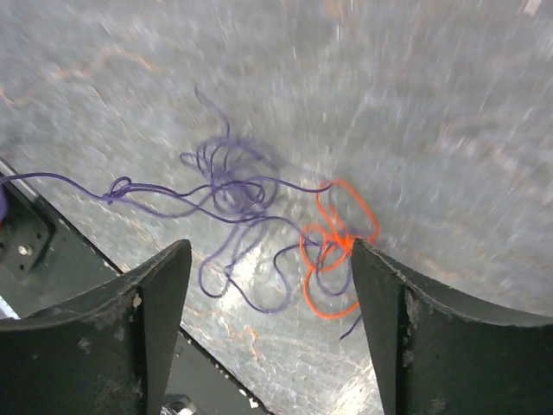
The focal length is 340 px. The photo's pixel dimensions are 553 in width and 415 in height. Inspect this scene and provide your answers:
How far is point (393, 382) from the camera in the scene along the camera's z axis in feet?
0.330

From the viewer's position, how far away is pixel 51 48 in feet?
1.232

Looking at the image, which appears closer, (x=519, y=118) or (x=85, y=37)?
(x=519, y=118)

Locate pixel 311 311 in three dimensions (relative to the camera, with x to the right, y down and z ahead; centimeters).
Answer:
(2.8, 8.0, 26.1)

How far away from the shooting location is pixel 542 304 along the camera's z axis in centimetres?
21.4

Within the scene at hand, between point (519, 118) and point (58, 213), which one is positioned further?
point (58, 213)

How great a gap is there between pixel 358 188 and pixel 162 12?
0.257 meters

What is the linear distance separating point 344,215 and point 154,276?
0.585 feet

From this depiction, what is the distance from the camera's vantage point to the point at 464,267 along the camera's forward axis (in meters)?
0.229

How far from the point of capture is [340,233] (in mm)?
258

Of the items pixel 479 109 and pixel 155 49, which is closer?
pixel 479 109

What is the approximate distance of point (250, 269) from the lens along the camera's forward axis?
0.280m

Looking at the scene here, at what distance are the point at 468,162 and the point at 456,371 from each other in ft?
0.669

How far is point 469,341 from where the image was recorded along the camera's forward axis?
6.1cm

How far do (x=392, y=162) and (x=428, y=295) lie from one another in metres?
0.178

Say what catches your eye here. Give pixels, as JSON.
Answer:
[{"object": "orange-red cable", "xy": [336, 242]}]

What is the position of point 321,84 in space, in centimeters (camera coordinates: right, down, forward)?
(3.8, -9.9, 27.1)

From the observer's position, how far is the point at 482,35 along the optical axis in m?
0.235
